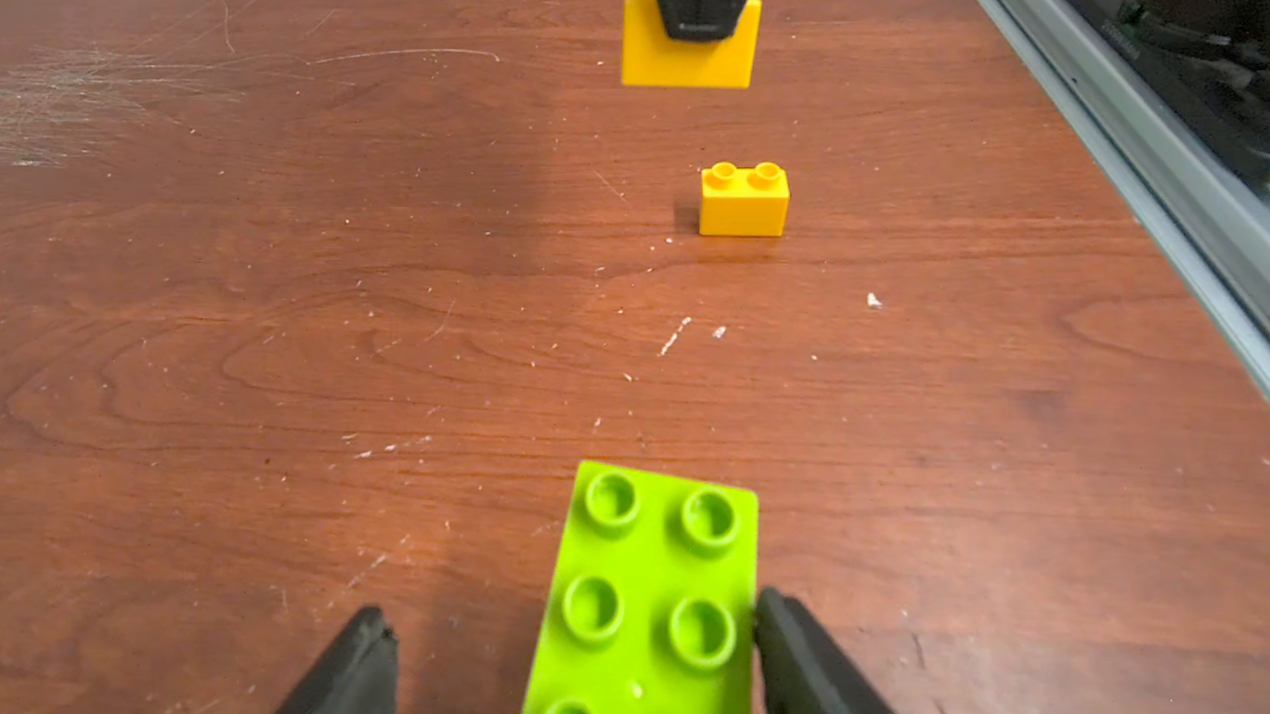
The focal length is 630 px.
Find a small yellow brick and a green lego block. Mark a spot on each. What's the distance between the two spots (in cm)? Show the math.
Small yellow brick: at (741, 196), depth ~ 22.8 cm
Green lego block: at (636, 707), depth ~ 9.1 cm
Difference across the image ~ 9.7 cm
Depth difference = 22.8 - 9.1 = 13.7 cm
Total distance = sqrt(difference across the image**2 + depth difference**2) = sqrt(9.7**2 + 13.7**2) = 16.8 cm
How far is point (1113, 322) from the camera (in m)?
0.204
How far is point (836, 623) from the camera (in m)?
0.153
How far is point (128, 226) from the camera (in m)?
0.273
